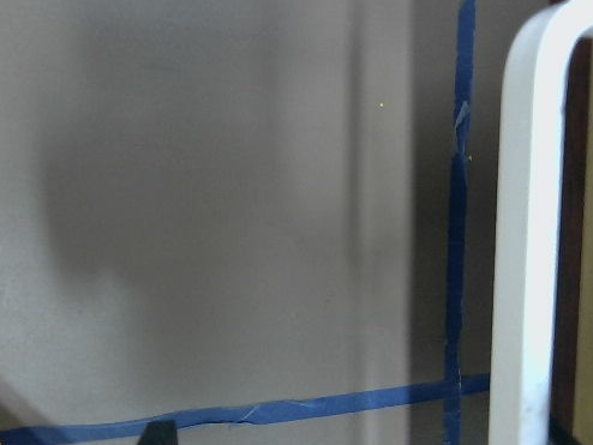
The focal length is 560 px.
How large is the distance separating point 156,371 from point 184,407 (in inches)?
0.87

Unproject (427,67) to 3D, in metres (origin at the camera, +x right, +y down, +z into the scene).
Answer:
(0.066, -0.077, 0.277)

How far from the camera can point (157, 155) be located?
0.245 metres

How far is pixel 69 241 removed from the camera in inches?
9.40

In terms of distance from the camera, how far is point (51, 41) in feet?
0.752

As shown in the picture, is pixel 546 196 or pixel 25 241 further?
pixel 25 241

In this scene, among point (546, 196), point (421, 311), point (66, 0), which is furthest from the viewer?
point (421, 311)

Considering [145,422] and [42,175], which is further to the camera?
[145,422]

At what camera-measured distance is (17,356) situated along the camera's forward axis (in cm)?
23.7

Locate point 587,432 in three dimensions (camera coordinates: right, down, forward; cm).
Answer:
(8.4, 6.1, 15.9)

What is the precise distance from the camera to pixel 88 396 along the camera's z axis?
24.7cm

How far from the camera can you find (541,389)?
0.422 ft

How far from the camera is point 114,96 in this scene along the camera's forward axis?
0.238 metres

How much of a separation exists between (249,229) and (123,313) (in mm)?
67

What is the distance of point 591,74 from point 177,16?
16.6 cm

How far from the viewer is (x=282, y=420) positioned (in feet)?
0.897

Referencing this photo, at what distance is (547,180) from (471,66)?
17.5 cm

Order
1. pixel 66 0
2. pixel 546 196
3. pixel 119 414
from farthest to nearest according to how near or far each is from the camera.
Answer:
1. pixel 119 414
2. pixel 66 0
3. pixel 546 196

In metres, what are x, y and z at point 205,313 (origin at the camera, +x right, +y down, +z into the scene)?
(-0.042, 0.042, 0.258)

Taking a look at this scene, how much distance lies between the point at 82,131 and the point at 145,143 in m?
0.026

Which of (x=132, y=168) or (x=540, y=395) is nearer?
(x=540, y=395)

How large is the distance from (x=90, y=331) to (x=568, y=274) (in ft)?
0.631

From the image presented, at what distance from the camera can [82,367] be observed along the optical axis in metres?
0.245
